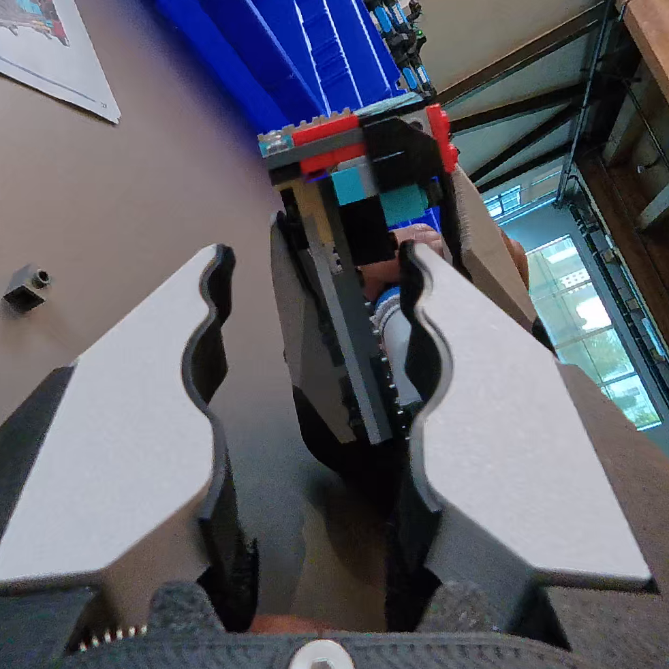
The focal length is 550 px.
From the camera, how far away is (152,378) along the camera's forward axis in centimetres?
9.0

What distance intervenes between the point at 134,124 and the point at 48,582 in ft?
0.790

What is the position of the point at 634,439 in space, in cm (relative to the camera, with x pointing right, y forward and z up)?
(4.3, 8.1, -1.5)

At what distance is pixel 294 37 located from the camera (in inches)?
19.52

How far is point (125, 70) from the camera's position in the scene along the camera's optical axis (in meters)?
0.268

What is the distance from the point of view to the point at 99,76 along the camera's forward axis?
0.242 metres

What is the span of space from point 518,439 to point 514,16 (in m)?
5.784

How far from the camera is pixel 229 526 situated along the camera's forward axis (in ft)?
0.265

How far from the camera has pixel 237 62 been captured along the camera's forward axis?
36.7 centimetres

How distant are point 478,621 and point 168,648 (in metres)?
0.032

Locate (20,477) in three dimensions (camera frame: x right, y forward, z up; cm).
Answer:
(-4.2, 7.3, -1.9)

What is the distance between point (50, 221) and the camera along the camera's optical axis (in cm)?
18.0

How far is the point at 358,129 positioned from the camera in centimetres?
12.8

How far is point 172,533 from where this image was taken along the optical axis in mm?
68

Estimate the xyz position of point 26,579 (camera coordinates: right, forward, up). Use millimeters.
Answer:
(-35, 63, -27)
